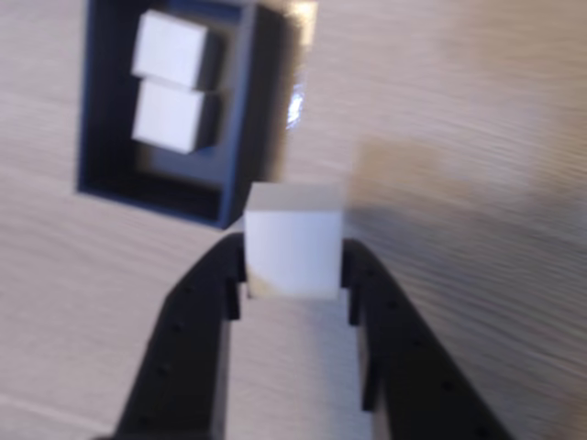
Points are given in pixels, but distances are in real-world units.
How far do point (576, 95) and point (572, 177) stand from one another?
0.114 feet

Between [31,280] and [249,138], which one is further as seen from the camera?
[31,280]

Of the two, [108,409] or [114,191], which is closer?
[114,191]

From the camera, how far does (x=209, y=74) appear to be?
13.9 centimetres

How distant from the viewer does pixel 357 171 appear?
5.96 inches

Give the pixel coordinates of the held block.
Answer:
(293, 240)

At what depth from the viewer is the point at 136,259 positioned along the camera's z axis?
0.17 meters

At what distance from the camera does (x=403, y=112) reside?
0.14 meters

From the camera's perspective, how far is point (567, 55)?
0.425 feet

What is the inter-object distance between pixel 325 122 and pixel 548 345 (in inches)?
6.01

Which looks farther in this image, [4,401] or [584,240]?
[4,401]

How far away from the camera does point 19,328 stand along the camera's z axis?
0.19 m

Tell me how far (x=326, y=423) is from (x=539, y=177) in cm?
16.3

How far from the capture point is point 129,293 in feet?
0.57

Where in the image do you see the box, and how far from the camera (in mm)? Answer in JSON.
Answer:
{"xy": [258, 118], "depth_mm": 133}

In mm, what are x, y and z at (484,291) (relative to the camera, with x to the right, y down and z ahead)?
(93, 32, 155)

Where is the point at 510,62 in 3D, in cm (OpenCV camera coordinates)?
(9.2, -6.8, 13.3)

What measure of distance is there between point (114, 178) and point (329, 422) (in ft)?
0.55

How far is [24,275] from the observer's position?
180mm
